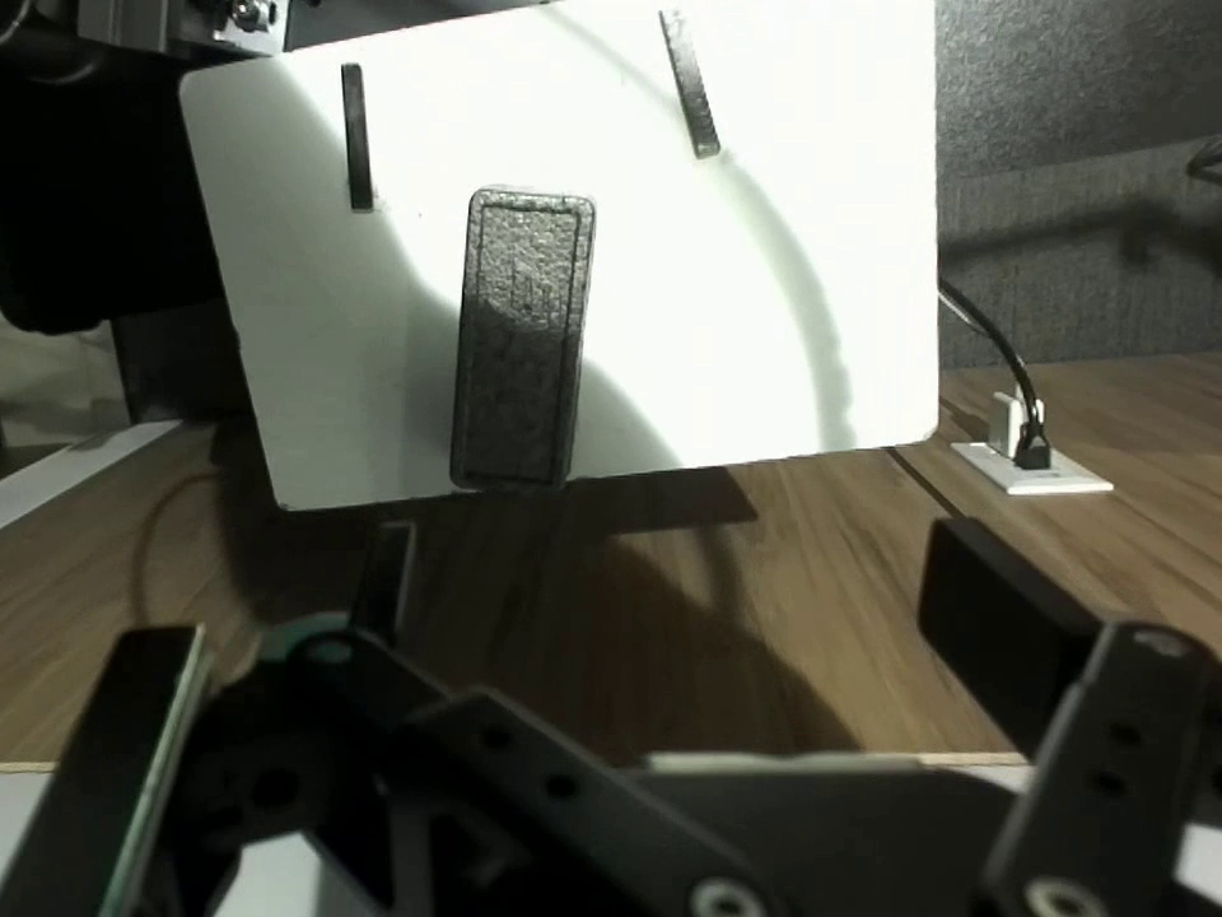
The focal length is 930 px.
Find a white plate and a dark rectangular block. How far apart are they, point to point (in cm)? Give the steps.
White plate: pixel (750, 333), depth ≈ 39.1 cm
Dark rectangular block: pixel (522, 339), depth ≈ 39.0 cm
Difference across the image ≈ 9.5 cm
Depth difference = 39.1 - 39.0 = 0.1 cm
Total distance = √(difference across the image² + depth difference²) = √(9.5² + 0.1²) = 9.5 cm
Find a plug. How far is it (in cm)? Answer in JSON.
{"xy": [1034, 448], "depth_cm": 87.2}
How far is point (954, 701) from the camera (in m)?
0.51
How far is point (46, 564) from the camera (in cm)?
85.3
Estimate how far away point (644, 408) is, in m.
0.40
